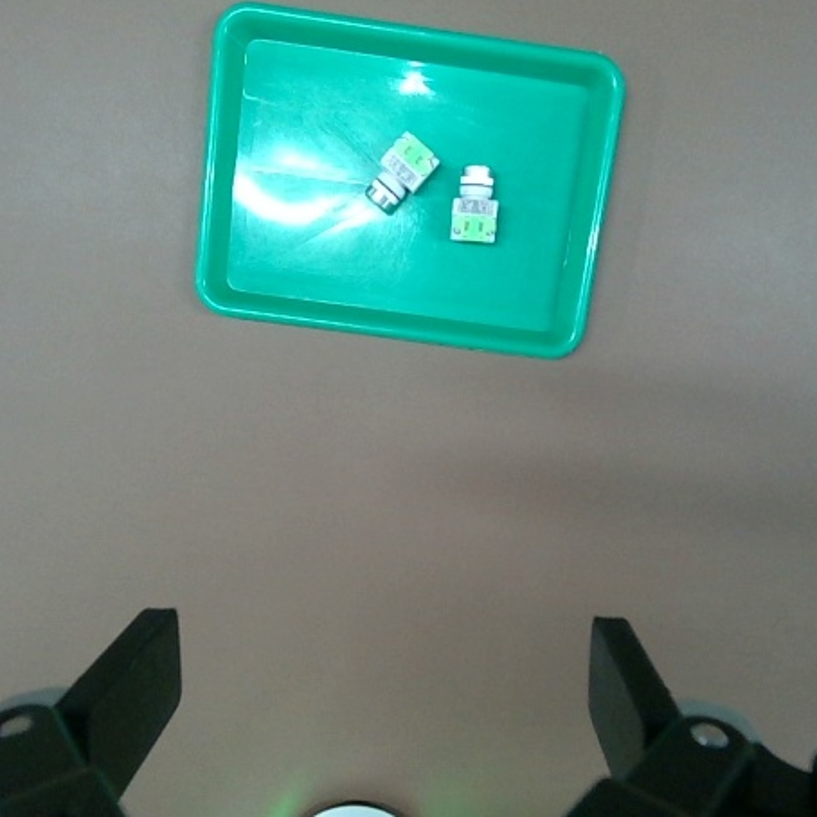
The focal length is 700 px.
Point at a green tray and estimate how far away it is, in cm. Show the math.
Location: (299, 260)
Endpoints: (205, 154), (604, 212)
Apparent size = √((604 - 205)² + (212 - 154)²) = 403 px
Actual size ≈ 33.9 cm
Depth = focal length × actual size / apparent size = 700 × 33.9 / 403 = 58.9 cm
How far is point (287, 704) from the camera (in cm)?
69.4
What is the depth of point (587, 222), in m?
0.60
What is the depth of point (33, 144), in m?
0.59
